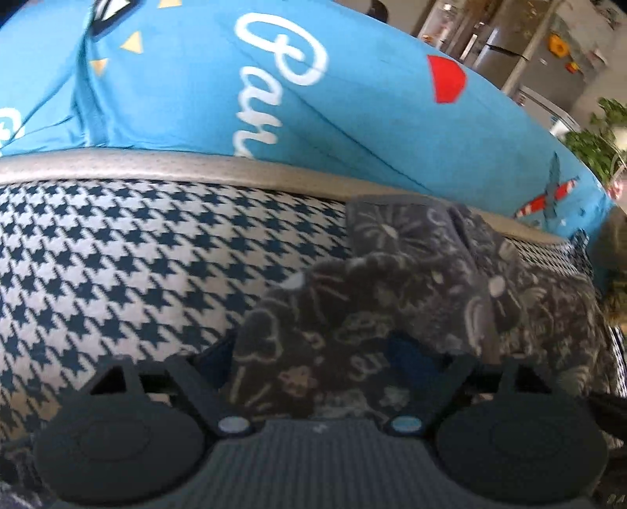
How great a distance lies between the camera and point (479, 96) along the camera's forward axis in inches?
9.86

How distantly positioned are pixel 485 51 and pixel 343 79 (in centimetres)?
243.4

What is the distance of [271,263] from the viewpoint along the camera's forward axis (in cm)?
19.1

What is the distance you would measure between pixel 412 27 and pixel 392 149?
3887 millimetres

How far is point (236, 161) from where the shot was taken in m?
0.229

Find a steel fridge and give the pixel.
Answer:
(529, 51)

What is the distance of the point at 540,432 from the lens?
4.5 cm

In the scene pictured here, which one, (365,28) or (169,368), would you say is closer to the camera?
(169,368)

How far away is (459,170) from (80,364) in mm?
388

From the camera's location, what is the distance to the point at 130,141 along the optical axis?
7.60 inches

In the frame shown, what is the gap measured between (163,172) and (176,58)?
9.7 cm

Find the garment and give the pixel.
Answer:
(392,282)

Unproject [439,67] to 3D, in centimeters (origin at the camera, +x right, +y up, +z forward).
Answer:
(12.1, 20.5, 22.6)

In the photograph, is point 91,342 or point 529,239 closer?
point 91,342

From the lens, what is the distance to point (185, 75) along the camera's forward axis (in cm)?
17.6

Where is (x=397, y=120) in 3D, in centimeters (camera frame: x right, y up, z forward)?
(7.5, 14.5, 25.1)

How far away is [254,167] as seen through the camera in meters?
0.233

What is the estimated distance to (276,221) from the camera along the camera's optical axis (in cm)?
21.5

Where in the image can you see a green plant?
(600, 137)

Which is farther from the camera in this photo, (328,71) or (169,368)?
(328,71)
